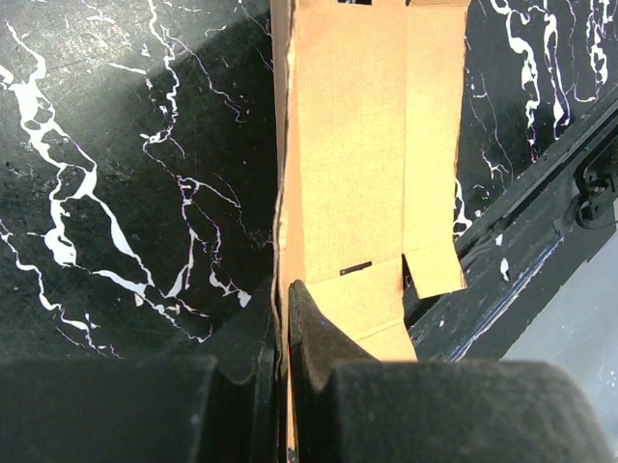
Compute the depth of the surface at (x=241, y=304) in camera coordinates. Answer: 10.5 inches
The surface at (x=403, y=127) and the surface at (x=579, y=356): distance? Answer: 16.5 inches
Depth reading at the surface at (x=325, y=122)? Answer: 10.4 inches
Say how far the surface at (x=325, y=122) is from the surface at (x=511, y=197). Answer: 8.8 inches
From the camera, how far is the surface at (x=511, y=197)? Answer: 15.5 inches
Range to the surface at (x=527, y=310)? Answer: 17.3 inches
What is the distance between the camera and the surface at (x=403, y=127)? Answer: 11.7 inches
